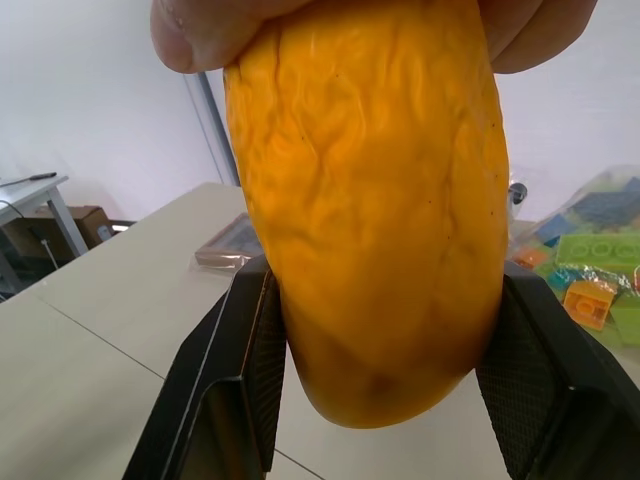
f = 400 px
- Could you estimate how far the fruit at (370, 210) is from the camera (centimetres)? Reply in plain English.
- The fruit at (370, 210) is at a depth of 5.9 centimetres.
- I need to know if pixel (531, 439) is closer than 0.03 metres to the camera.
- no
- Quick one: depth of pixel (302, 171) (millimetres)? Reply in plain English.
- The range from the camera to pixel (302, 171) is 62 millimetres.
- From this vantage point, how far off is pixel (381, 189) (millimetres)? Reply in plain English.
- Seen from the camera, pixel (381, 189) lies at a depth of 59 millimetres.
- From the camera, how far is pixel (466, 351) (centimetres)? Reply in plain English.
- Looking through the camera, pixel (466, 351) is about 7.0 centimetres away.
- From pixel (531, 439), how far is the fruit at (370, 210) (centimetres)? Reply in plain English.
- The estimated distance from the fruit at (370, 210) to pixel (531, 439) is 4.6 centimetres.
